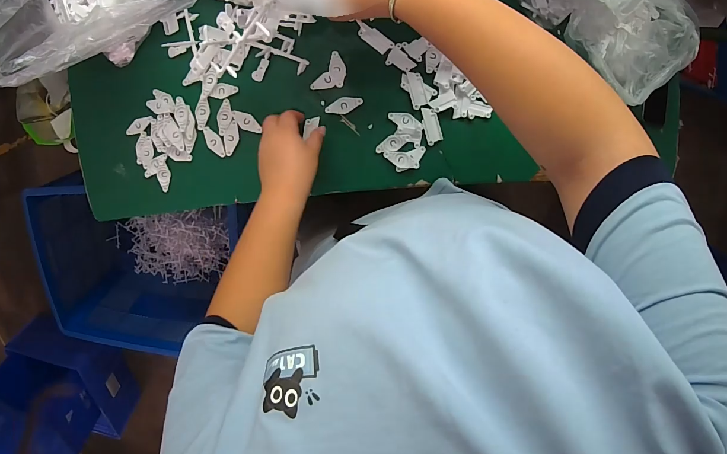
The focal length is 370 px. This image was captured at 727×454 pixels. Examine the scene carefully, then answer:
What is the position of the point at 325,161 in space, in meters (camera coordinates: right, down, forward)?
(-0.058, -0.100, 0.551)

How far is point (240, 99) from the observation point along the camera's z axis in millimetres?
496

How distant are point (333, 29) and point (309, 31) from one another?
0.112 feet

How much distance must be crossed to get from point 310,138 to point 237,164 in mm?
141

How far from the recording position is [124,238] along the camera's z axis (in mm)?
1349

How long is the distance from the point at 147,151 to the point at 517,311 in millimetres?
566

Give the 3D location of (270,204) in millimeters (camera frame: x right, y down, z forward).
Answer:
(-110, -26, 420)

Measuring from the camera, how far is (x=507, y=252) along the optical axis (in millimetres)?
213

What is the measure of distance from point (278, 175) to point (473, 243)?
0.273 m

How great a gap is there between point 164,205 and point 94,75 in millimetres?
273

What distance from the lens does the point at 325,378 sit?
0.212 meters

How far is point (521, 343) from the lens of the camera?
0.176 metres

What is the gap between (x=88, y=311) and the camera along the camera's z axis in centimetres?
105.1

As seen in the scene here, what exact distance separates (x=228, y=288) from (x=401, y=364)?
0.267m

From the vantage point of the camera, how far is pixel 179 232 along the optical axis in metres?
1.020

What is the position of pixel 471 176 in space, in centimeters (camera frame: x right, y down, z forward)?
(17.3, -8.1, 56.4)

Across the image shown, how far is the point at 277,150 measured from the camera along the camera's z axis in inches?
17.19

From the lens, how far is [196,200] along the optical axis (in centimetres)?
54.8
